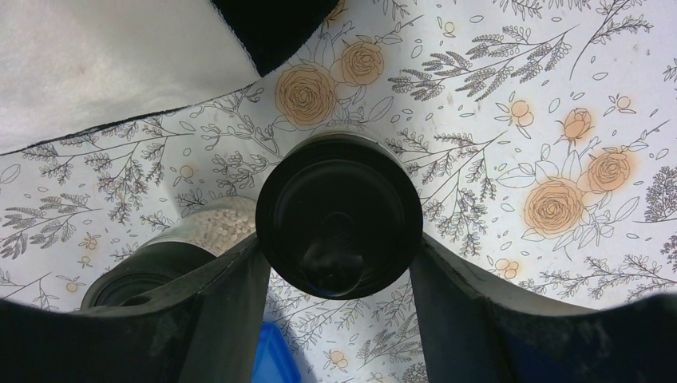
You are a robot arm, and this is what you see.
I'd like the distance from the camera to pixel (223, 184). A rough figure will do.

237 mm.

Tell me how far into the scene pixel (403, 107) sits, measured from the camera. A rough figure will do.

220 mm.

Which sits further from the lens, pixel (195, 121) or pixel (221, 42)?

Pixel (195, 121).

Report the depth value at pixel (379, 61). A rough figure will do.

214 mm.

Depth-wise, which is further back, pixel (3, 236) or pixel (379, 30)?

Pixel (3, 236).

